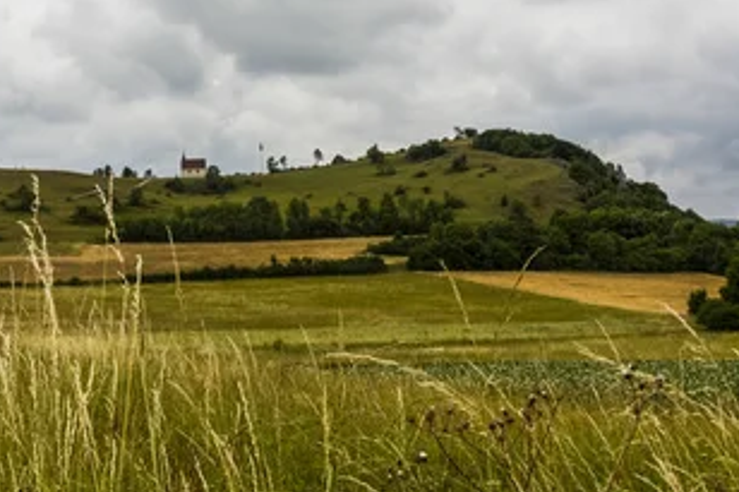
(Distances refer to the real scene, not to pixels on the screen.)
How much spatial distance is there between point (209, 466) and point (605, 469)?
2.62 m

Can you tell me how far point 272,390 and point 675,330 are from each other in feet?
227

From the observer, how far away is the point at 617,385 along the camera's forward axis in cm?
426

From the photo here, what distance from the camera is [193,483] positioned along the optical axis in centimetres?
466

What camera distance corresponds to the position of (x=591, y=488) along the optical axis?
538 centimetres

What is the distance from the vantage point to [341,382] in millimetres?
8221

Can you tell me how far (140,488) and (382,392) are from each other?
5111 millimetres

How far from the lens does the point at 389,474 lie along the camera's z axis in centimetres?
451

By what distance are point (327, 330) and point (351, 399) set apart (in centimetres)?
6093

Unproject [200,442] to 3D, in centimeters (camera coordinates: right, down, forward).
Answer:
(-116, 132, 540)

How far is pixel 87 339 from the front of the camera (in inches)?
224

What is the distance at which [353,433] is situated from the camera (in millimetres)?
6255

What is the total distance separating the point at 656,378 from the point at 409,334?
214ft

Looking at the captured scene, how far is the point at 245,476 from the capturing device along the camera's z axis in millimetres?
4797

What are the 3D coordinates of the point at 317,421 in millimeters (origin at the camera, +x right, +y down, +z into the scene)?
(-418, 1332, 6201)

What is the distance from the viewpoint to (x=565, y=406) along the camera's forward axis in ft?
26.7

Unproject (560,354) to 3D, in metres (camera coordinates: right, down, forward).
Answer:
(15.46, 8.74, 68.13)
